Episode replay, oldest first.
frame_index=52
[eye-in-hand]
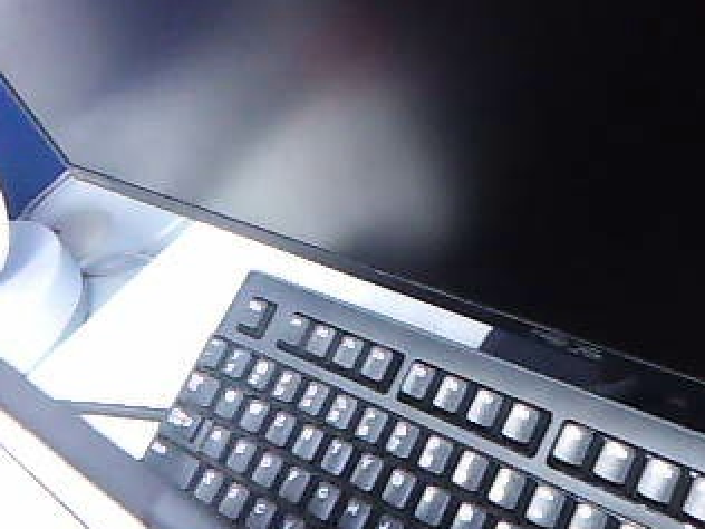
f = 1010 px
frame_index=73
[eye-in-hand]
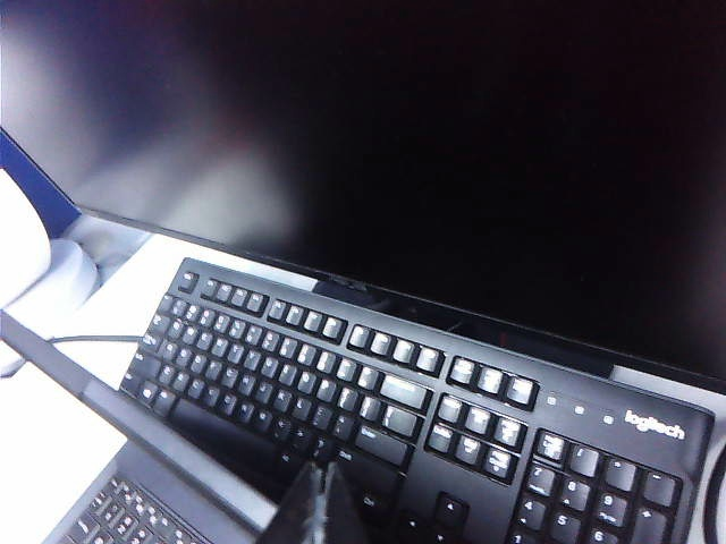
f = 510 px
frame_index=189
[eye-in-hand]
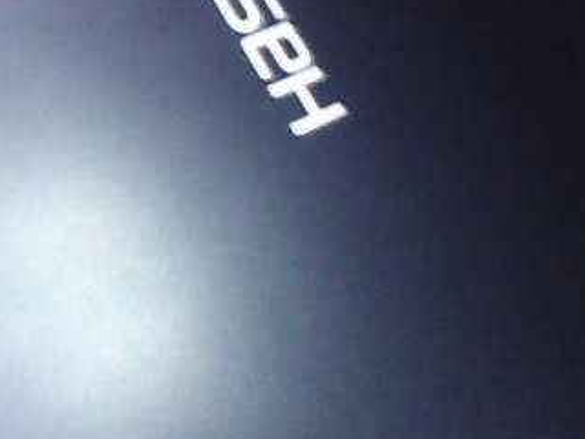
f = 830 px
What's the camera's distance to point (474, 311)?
21cm
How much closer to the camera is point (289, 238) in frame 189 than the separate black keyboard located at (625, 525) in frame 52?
16cm
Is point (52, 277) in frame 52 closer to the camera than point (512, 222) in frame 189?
nope
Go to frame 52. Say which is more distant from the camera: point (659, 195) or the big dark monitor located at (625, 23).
point (659, 195)
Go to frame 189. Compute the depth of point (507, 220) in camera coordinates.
21cm
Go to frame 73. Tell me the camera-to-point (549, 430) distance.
31cm
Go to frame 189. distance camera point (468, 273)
21cm
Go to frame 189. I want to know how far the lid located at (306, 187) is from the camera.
21cm
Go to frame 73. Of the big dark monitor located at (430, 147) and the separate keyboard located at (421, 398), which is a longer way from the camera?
the separate keyboard
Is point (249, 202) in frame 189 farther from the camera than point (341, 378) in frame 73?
nope
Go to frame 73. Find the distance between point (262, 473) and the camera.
37cm
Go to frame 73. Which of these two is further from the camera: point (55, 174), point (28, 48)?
point (55, 174)
